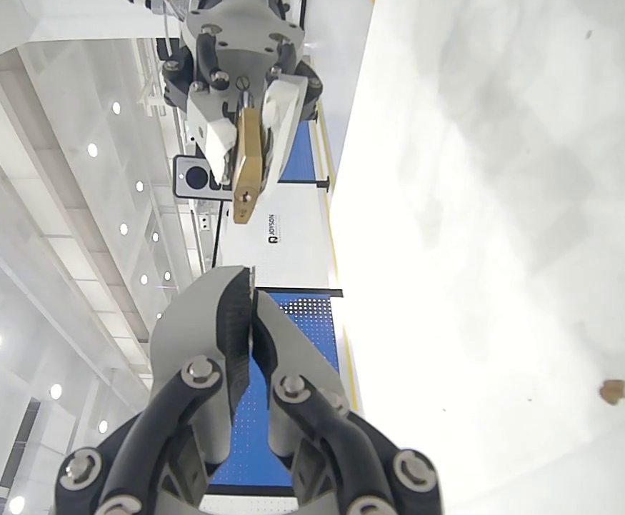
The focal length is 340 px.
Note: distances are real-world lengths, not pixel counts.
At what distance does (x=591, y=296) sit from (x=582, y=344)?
0.97 inches

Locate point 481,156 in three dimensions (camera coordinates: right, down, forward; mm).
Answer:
(124, -74, 281)

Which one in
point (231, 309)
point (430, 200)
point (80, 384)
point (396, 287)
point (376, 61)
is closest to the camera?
point (231, 309)

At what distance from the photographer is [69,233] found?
3.69 metres

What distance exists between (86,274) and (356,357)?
472.9 centimetres

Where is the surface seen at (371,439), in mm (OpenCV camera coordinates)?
(14, 43, 80)

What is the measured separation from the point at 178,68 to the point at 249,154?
83 millimetres

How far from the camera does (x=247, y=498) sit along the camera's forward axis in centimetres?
178.2

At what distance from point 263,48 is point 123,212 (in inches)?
211.17

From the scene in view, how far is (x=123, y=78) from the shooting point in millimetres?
4619

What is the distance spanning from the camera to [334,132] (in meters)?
3.77

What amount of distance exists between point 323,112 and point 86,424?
5298mm

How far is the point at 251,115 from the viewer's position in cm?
15.8

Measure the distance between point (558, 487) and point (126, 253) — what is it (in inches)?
218.61

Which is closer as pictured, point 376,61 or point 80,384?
point 376,61

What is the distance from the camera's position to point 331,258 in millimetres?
3232

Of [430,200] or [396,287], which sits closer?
[430,200]

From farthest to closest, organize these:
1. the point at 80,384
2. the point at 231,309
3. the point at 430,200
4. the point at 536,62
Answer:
the point at 80,384 → the point at 430,200 → the point at 536,62 → the point at 231,309

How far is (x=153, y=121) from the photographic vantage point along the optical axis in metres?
5.29

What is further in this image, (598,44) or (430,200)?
(430,200)

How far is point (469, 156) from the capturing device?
0.971 ft

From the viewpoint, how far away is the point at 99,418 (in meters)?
4.44

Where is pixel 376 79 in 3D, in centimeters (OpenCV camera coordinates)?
(8.8, -25.1, 52.6)
